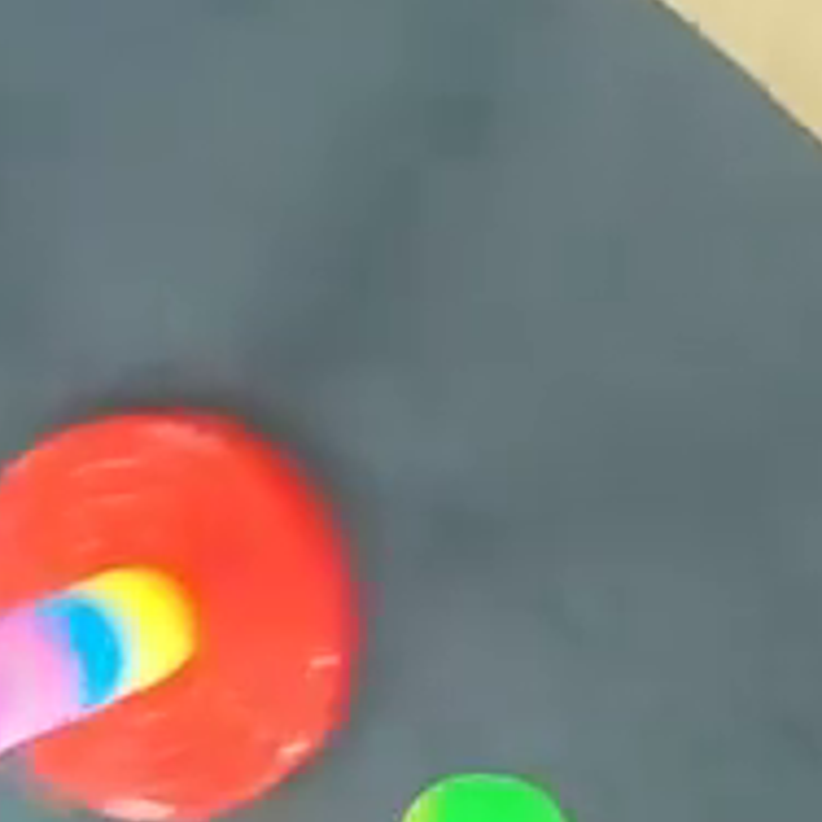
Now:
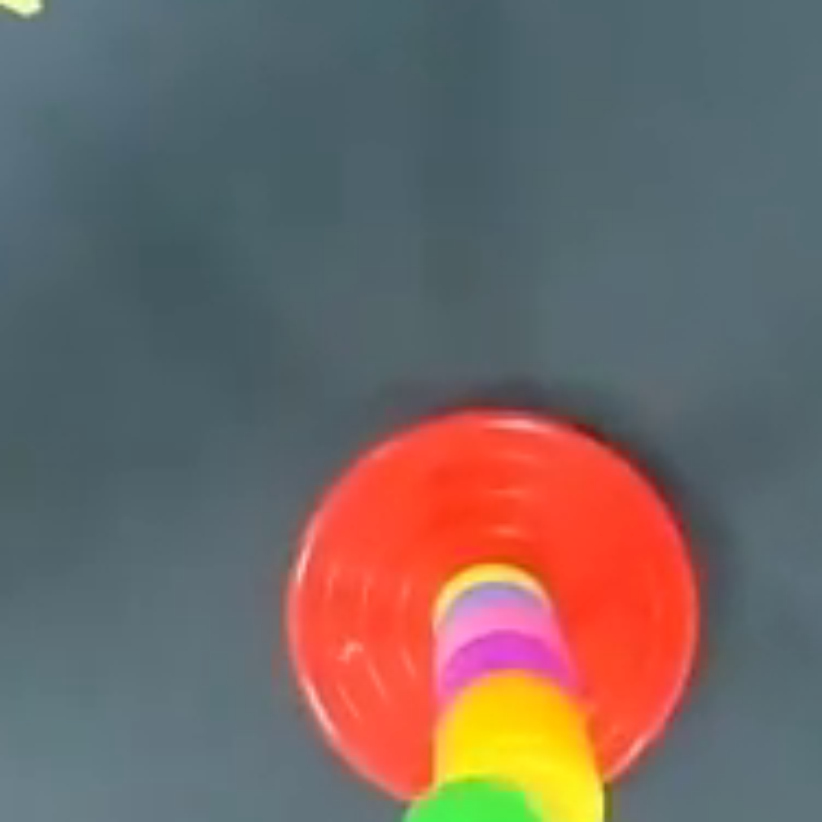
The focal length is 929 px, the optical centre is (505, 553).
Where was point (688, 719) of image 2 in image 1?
[376, 647]
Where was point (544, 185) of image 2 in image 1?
[49, 215]
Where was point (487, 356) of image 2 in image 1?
[56, 389]
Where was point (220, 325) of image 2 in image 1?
out of view
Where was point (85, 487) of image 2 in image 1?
out of view
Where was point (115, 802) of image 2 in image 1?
out of view
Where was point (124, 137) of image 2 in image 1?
out of view
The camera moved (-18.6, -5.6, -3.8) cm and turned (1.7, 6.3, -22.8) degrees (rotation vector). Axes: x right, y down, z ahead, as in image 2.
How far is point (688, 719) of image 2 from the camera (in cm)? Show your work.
Match in image 1: (376, 647)
Lens distortion: small
With the camera's turn undone = (376, 647) rotated by (-1.7, -6.3, 22.8) degrees = (239, 597)
Parallax in x = 239 − 688 = -449 px
Pixels from centre = 239 − 505 = -266 px
Depth = (focal length × move right − pixels from centre × move ahead) / parallax = (929 × (-18.6) − (-266) × (-3.8)) / (-449) = (-17279.4 − 1010.8) / (-449) = -18290.2 / (-449) = 40.7 cm
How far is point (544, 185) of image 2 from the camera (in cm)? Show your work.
Match in image 1: (49, 215)
Lens distortion: too large to triangulate
Depth by eye ≈ 38.0 cm
